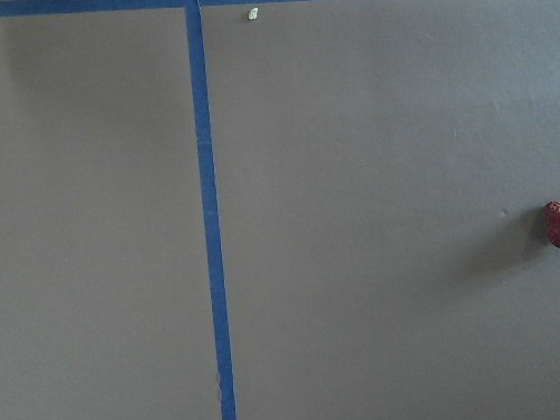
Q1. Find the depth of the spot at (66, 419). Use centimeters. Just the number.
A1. 34.5

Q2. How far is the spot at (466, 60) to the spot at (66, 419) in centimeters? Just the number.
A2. 36.4

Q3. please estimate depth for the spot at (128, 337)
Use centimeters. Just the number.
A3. 34.5

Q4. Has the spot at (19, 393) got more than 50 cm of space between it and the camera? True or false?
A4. False.

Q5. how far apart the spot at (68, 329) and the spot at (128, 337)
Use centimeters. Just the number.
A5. 3.9

